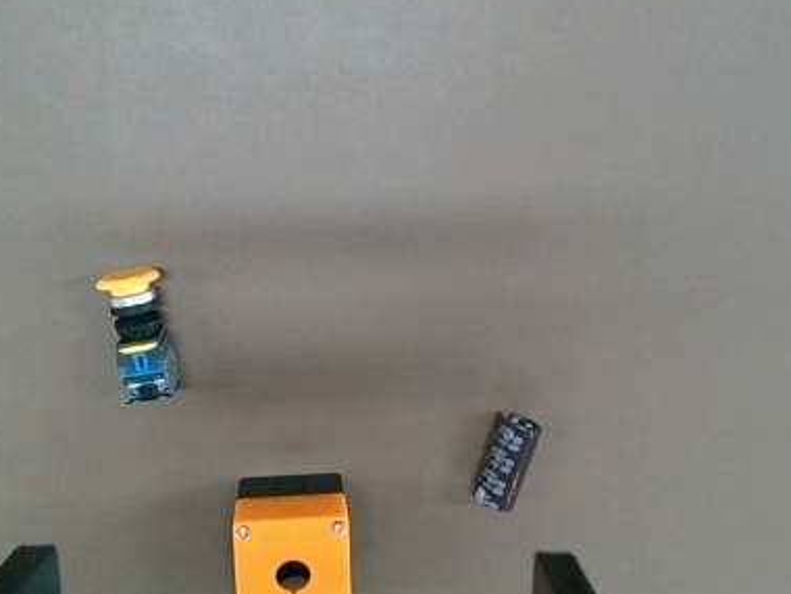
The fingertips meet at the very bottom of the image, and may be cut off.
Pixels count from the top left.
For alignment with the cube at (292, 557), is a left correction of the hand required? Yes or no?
yes
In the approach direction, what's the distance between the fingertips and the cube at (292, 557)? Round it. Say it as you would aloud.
thirty-two centimetres
